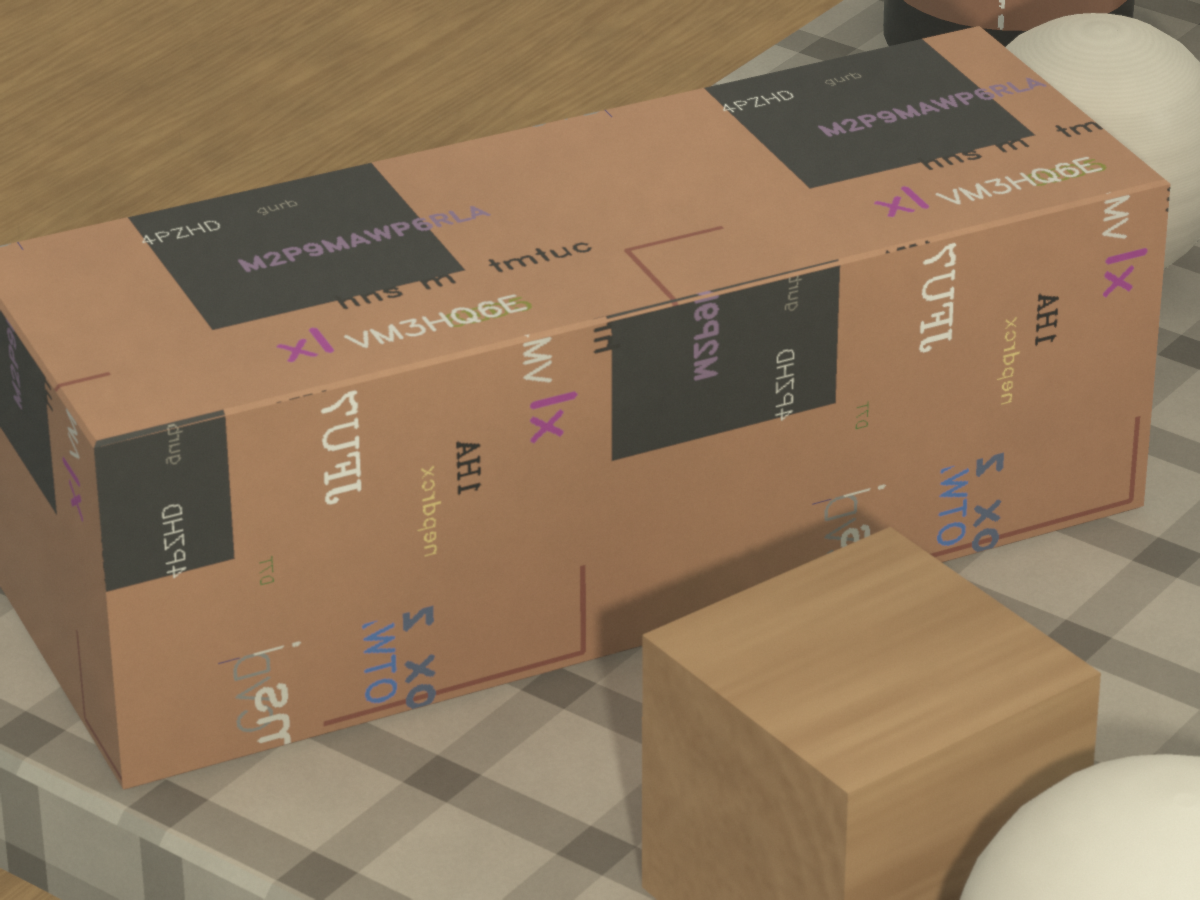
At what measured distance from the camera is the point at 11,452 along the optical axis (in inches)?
28.15

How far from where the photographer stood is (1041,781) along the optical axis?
64.2cm

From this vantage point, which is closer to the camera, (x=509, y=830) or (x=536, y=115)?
(x=509, y=830)

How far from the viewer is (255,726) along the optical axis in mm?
703

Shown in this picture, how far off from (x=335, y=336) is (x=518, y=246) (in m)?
0.043

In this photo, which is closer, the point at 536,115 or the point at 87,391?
the point at 87,391

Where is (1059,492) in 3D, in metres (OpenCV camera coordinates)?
(0.087, 0.008, 0.759)

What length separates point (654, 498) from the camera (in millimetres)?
717

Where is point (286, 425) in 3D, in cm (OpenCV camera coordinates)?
(-5.3, -0.4, 67.4)

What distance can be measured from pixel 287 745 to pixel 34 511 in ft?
0.199

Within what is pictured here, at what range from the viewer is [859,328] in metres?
0.718

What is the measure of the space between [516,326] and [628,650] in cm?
7.5

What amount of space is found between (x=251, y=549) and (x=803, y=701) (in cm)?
10.7

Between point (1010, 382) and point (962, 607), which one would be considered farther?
point (1010, 382)

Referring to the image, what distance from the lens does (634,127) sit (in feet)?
2.461

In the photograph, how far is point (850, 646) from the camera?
64.5 centimetres

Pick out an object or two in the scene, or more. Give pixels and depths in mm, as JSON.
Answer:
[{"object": "cube", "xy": [850, 732], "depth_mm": 625}]

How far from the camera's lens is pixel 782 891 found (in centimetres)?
63.8
